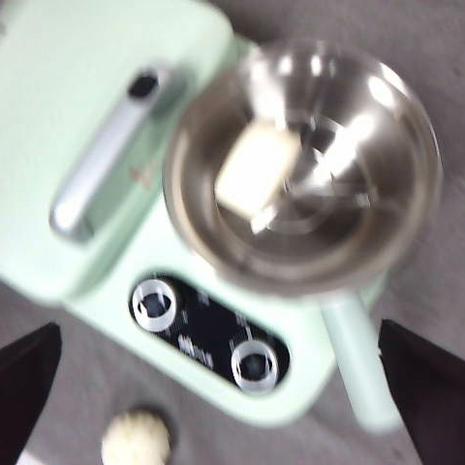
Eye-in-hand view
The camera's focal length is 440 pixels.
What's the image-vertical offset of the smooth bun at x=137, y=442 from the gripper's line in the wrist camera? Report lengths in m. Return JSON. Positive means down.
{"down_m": 0.21}

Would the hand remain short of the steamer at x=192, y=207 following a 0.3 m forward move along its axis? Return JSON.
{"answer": false}

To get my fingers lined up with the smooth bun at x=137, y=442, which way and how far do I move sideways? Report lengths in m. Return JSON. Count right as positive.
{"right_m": -0.07}

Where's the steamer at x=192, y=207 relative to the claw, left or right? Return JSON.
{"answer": "left"}

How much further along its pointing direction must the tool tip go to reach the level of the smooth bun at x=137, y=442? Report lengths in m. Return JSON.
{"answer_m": 0.16}

